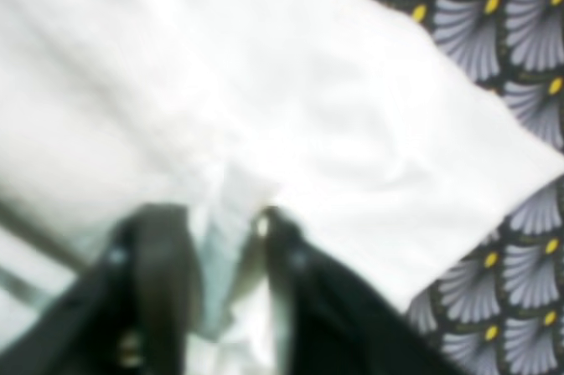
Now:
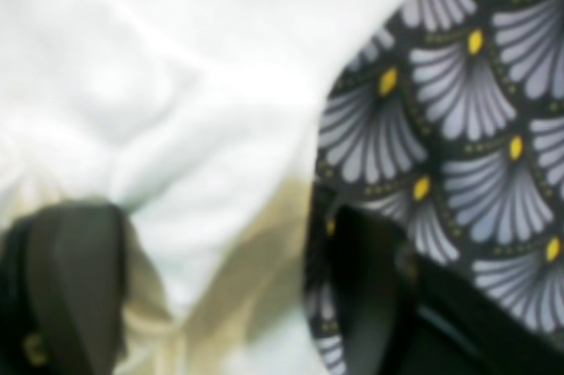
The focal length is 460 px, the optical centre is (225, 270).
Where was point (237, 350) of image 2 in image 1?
hidden
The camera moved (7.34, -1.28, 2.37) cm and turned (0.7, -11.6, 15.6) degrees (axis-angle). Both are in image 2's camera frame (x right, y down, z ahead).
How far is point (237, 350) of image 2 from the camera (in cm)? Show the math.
Match in image 1: hidden, so can't triangulate
Depth by eye ≈ 11.9 cm
